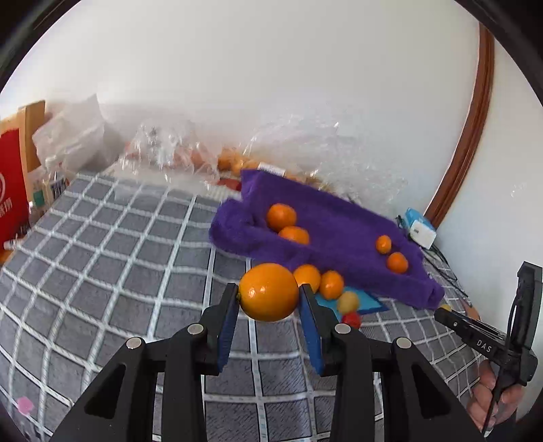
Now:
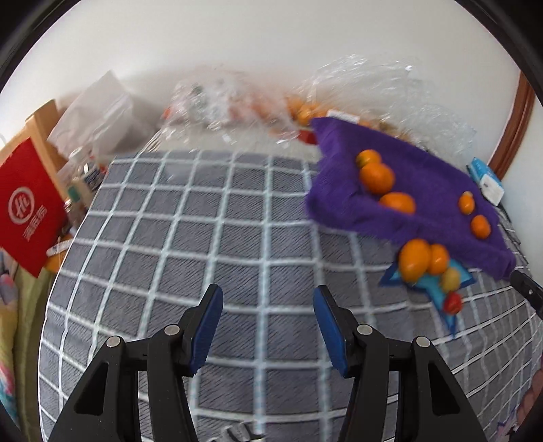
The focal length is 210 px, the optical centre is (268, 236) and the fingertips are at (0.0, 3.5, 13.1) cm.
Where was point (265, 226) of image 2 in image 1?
[176, 244]
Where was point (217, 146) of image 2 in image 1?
[157, 181]
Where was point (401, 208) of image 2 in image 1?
[295, 239]
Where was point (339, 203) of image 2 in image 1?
[233, 230]
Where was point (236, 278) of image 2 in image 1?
[145, 276]
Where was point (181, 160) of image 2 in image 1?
[127, 186]
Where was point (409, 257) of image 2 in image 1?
[296, 278]
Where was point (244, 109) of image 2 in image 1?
[185, 155]
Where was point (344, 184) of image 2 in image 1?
[239, 216]
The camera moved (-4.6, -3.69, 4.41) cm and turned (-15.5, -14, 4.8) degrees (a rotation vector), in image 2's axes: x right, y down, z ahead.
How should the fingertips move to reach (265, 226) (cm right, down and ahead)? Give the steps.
Same point in image 1: (176, 244)
Lens distortion: too large to triangulate
Depth by eye ≈ 18.7 cm
Right of the camera = (x - centre x) · depth / focal length = (265 - 268) · 18.7 / 210 = -0.3 cm
Down from the camera = (y - centre y) · depth / focal length = (226 - 236) · 18.7 / 210 = -0.9 cm
Offset = (right, down, depth) - fingertips = (-0.3, -0.9, 18.7) - (0.0, 3.5, 13.1) = (-0.3, -4.4, 5.6) cm
Is that point where the fingertips would close? no
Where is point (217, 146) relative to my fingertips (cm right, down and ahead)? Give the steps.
Same point in image 1: (157, 181)
Lens distortion: too large to triangulate
Depth by eye ≈ 23.9 cm
Right of the camera ≈ -6.3 cm
Down from the camera ≈ -11.2 cm
Offset = (right, down, depth) - fingertips = (-6.3, -11.2, 23.9) - (0.0, 3.5, 13.1) = (-6.3, -14.7, 10.8) cm
Is that point where the fingertips would close? no
